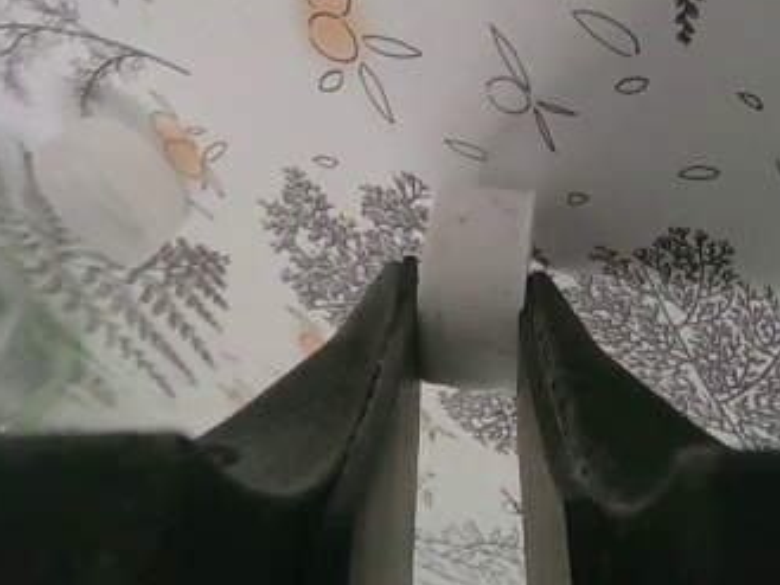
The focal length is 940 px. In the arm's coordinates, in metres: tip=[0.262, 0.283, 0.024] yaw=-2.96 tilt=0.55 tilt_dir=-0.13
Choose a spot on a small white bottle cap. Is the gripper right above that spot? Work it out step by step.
Small white bottle cap: pixel (480, 285)
Spot straight below the gripper: (508, 242)
Error right in the image ≈ 0.006 m, after correcting for the viewing angle (in raw pixels, the point is left of the landing spot)
Error up in the image ≈ 0.013 m, after correcting for the viewing angle (in raw pixels, the point is below the landing spot)
Image right, in the arm's axes = (cos(yaw), sin(yaw)) = (cos(-2.96), sin(-2.96)) = (-0.984, -0.181)
Image up, in the arm's axes = (-sin(yaw), cos(yaw)) = (0.181, -0.984)
Move = error right · image right + error up · image up = 0.006 · (-0.984, -0.181) + 0.013 · (0.181, -0.984) = (-0.004, -0.014) m
New position = tip + move = (0.262, 0.283) + (-0.004, -0.014) = (0.258, 0.269) m
Length of the move = √((-0.004)² + (-0.014)²) = 0.015 m
Lined up (within 0.02 m)? 0.015 < 0.02, so yes
